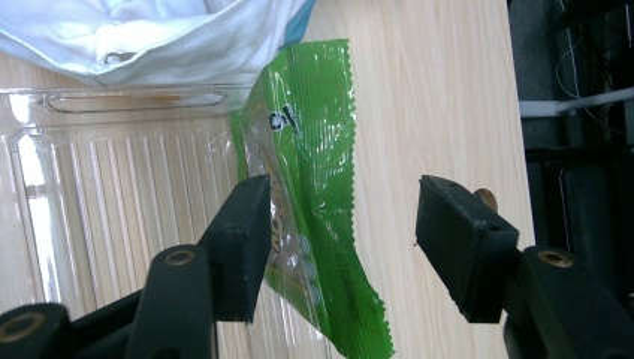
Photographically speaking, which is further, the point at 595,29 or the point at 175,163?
the point at 595,29

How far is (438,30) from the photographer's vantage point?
33.4 cm

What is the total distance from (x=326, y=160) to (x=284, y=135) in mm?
18

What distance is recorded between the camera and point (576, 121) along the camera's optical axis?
1.43 m

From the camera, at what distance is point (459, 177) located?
0.34 metres

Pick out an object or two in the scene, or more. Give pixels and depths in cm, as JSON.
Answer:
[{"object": "packet", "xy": [314, 195], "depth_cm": 11.7}]

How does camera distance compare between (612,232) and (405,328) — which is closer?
(405,328)

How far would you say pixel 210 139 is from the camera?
239 millimetres

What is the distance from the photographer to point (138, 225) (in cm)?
21.9

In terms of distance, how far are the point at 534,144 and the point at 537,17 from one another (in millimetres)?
536

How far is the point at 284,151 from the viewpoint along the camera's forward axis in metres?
0.12

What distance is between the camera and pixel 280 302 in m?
0.26

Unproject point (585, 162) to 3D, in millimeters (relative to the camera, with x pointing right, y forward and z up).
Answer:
(670, 804, 42)

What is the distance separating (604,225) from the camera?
80.5 centimetres

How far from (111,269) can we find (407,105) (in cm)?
27.8

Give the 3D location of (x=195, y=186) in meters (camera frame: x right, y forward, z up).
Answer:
(-0.087, 0.234, -0.005)

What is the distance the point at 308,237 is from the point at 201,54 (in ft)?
0.32

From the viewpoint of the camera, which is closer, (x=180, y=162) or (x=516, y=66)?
(x=180, y=162)
